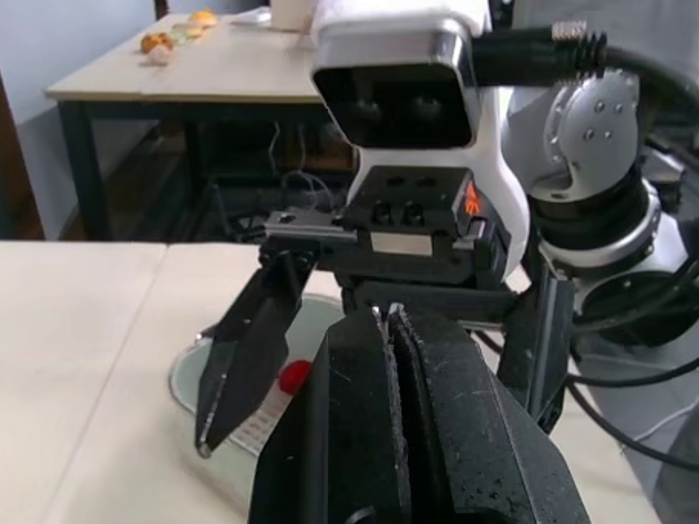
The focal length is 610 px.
[request] Compute the depth of the point at [420, 152] in camera coordinates. Report lengths in inches. A rough figure will do.
[reply] 7 in.
[request] How far does the camera sit from the point at [577, 51]? Report lengths in inches. A rough figure will do.
[reply] 6 in.
[request] Between the point at [554, 336] and the point at [382, 360], which is nearer the lens?
[reply] The point at [382, 360].
[request] i need the depth for the point at [144, 484]
Report lengths in inches. A rough figure will do.
[reply] 15 in.
[request] For the log: distance between the point at [420, 152] and the point at [508, 442]? Report lengths in inches. A rough figure will do.
[reply] 5 in.
[request] Estimate the true distance between the point at [554, 336] and the point at [382, 360]. Report lengths in inches. A rough figure will do.
[reply] 4 in.
[request] Distance of the point at [577, 51] relative to the point at [472, 457]? Report lengths in inches. A rough figure will do.
[reply] 5 in.
